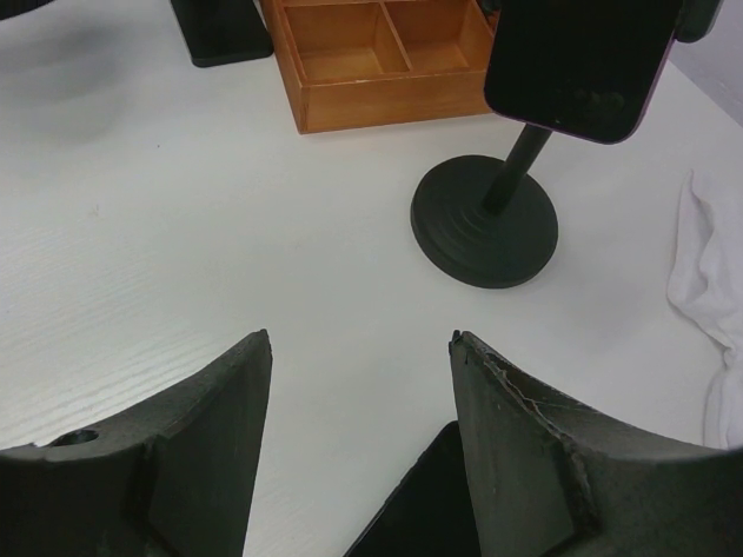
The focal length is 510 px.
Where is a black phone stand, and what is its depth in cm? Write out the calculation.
Position in the image: (484, 224)
Opposite edges: (411, 214), (551, 203)
Span in pixels = sqrt((551 - 411)^2 + (214 - 203)^2) = 140 px
Physical span ≈ 10.9 cm
Distance from the camera = focal length * physical span / span in pixels = 510 * 10.9 / 140 = 39.7 cm
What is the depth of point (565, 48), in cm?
21.0
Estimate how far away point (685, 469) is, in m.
0.043
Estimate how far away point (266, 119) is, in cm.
40.6
